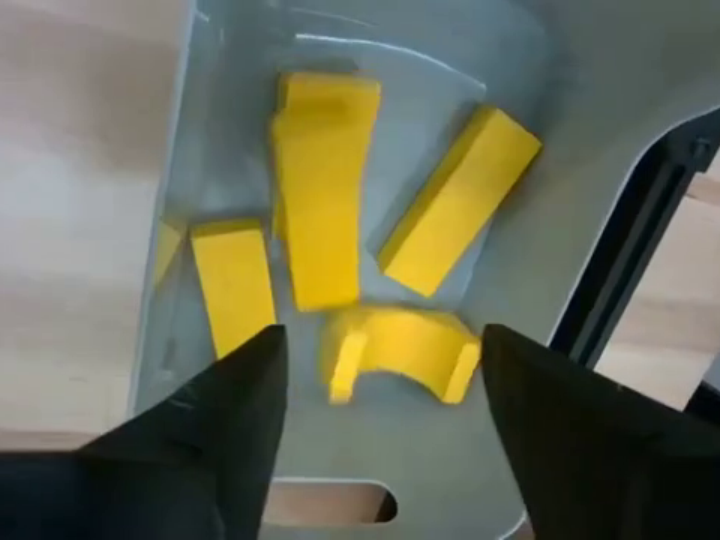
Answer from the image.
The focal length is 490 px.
**Question:** Compare the spot at 209,95 with the spot at 702,45: which one is closer to the camera? Reply in plain English.
**Answer:** Pretty sure it's the spot at 702,45.

**Question:** How long would a straight line from the spot at 209,95 to the spot at 299,164 be? Reply in plain English.
**Answer:** About 4.0 cm apart.

**Question:** How far does the spot at 521,249 lie from the point of view of this shot? Reply in plain English.
**Answer:** The spot at 521,249 sits about 20.2 cm away.

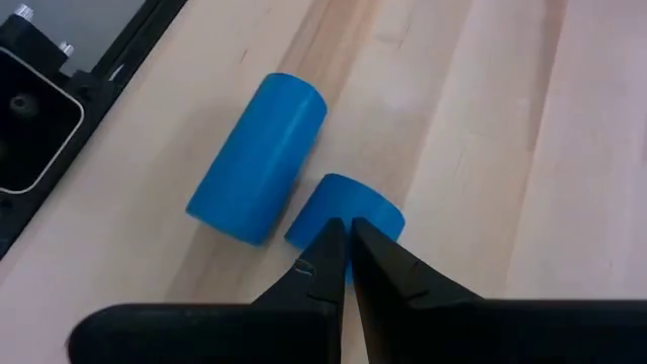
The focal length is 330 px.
**Question:** Compare the spot at 111,33 with the spot at 246,270: which one is closer to the camera? Reply in plain English.
**Answer:** Pretty sure it's the spot at 246,270.

**Question:** How long would a straight line from the spot at 466,229 to the spot at 246,270 be? Reply in plain English.
**Answer:** About 8.7 cm apart.

**Question:** How far does the spot at 379,251 lie from the point of view of this shot? Reply in plain English.
**Answer:** The spot at 379,251 sits about 8.0 cm away.

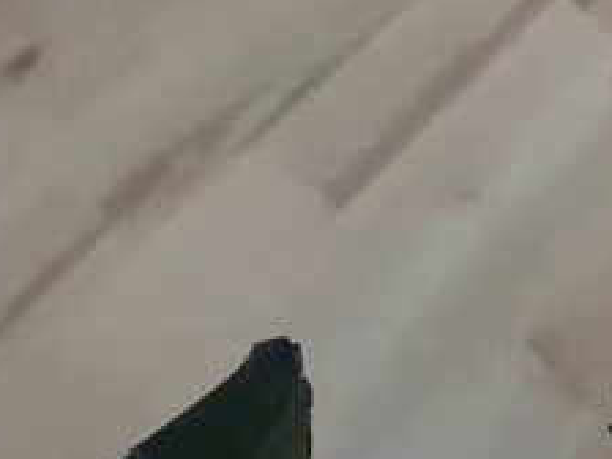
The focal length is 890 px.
**Question:** How long would a straight line from the spot at 607,102 to the spot at 566,389 be? Reply in plain English.
**Answer:** About 13.1 cm apart.

**Question:** How far does the spot at 116,318 lie from the point of view of this shot? Reply in plain English.
**Answer:** The spot at 116,318 sits about 32.6 cm away.

